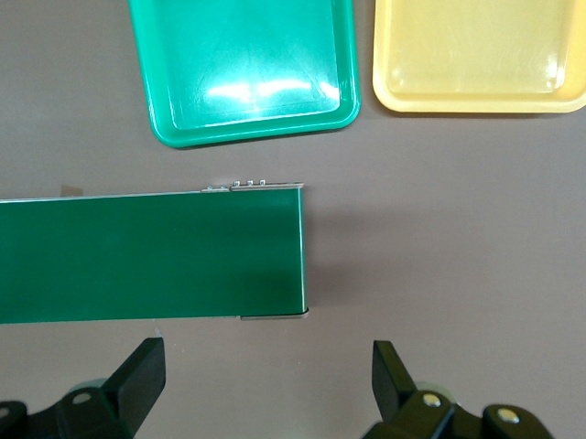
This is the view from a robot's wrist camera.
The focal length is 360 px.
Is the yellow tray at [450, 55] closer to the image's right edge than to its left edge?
yes
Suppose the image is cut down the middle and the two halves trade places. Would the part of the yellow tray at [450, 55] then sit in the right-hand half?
no
